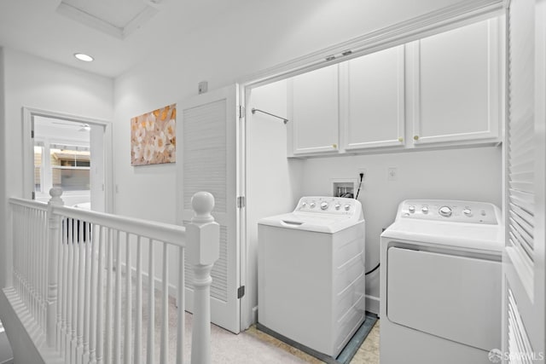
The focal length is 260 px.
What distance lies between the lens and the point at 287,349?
1851 millimetres

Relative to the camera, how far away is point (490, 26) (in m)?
1.62

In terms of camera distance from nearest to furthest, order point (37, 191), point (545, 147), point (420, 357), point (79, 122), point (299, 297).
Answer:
point (545, 147), point (420, 357), point (299, 297), point (79, 122), point (37, 191)

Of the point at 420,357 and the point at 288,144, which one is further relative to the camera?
the point at 288,144

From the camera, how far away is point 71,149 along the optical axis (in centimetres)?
615

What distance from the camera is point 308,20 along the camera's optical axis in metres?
1.69

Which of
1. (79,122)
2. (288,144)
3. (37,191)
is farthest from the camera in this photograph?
(37,191)

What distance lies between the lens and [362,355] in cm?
178

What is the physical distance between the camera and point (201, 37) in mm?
2410

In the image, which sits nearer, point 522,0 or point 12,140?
point 522,0

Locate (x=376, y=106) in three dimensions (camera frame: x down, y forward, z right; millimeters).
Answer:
(-609, 2117, 841)

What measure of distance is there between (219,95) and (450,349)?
2.20 metres

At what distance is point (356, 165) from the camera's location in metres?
2.46

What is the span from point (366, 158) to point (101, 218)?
2069mm

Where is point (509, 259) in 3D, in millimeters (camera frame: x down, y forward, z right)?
(262, 880, 798)

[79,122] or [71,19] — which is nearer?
[71,19]

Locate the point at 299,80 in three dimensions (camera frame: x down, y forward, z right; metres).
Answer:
(-1.00, 2.58, 0.27)

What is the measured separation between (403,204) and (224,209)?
1.42m

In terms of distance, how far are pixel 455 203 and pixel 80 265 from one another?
7.89ft

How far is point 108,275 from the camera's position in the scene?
1127 millimetres

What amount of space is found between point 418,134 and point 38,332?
3.12 metres

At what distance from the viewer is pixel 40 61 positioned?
9.73 ft

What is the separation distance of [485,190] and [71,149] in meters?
7.64
